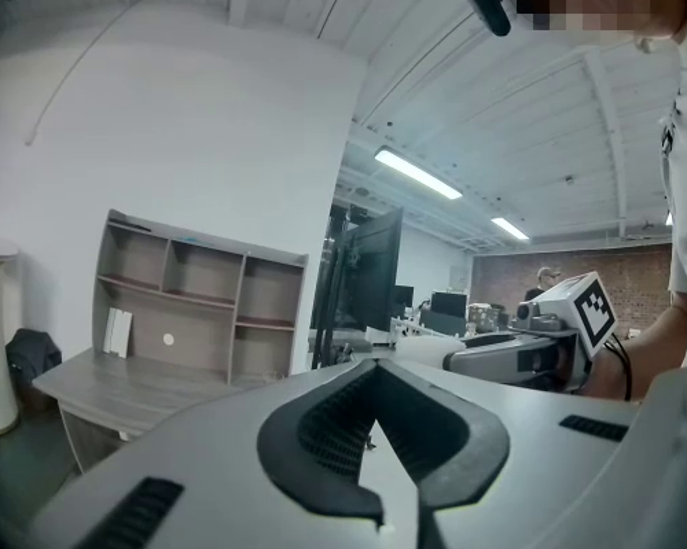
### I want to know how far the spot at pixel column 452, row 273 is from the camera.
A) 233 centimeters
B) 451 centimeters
B)

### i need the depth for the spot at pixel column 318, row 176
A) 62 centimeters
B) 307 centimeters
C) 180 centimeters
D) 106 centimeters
D)

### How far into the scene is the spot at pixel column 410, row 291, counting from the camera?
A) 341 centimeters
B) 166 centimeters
A)

